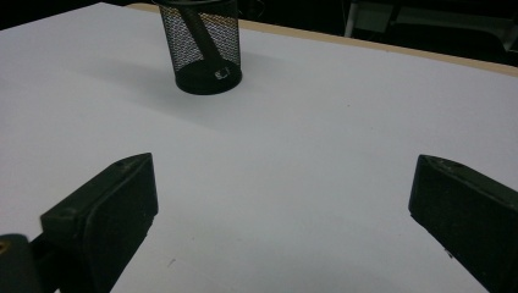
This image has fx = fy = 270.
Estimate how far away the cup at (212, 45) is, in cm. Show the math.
Actual span ~ 7.4 cm
Opposite edges: (169, 48), (239, 44)
Apparent span = sqrt((239 - 169)**2 + (48 - 44)**2) = 70 px
Depth = focal length * actual span / apparent span = 270 * 7.4 / 70 = 28.5 cm
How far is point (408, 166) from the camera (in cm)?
22.1
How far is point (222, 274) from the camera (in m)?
0.159
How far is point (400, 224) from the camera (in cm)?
18.2
